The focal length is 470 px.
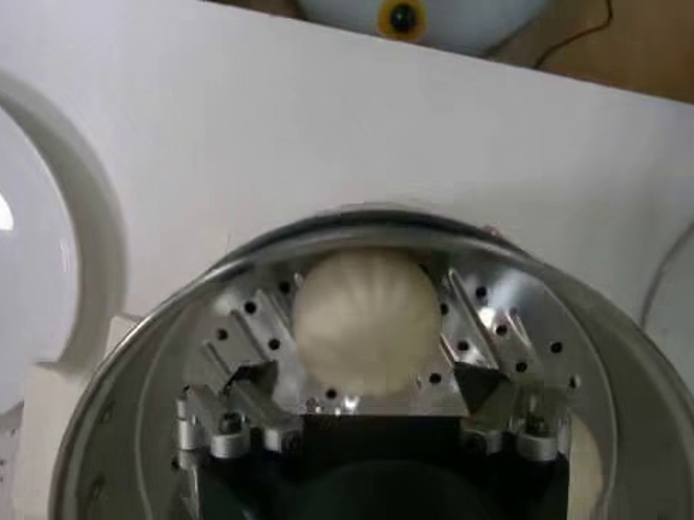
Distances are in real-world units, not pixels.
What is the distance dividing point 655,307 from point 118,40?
504mm

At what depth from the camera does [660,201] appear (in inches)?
15.69

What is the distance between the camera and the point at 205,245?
40.4 centimetres

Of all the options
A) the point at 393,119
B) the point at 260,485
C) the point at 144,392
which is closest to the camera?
the point at 260,485

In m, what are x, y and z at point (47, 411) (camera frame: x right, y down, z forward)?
(-0.144, 0.073, 0.222)

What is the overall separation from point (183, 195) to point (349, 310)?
0.794 feet

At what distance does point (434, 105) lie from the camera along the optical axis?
1.264ft

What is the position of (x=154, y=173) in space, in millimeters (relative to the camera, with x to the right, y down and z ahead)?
(-161, -73, 393)

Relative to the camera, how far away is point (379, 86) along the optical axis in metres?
0.382

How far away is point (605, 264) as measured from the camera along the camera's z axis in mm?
405

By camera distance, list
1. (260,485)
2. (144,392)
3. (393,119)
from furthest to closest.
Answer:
(393,119) > (144,392) > (260,485)

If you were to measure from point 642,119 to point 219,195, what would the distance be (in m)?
0.358

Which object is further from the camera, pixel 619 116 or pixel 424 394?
pixel 619 116

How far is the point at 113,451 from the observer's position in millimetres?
240

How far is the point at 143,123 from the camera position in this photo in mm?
386

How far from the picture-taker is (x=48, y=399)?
0.725 feet

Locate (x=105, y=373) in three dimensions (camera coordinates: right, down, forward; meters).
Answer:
(-0.098, 0.046, 0.188)

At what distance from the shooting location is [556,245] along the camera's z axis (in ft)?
1.322

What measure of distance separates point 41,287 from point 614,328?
0.422 m

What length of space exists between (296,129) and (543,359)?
25.7 cm

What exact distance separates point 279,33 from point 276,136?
8.0 cm

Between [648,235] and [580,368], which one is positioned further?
[648,235]

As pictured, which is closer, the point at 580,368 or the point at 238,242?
the point at 580,368
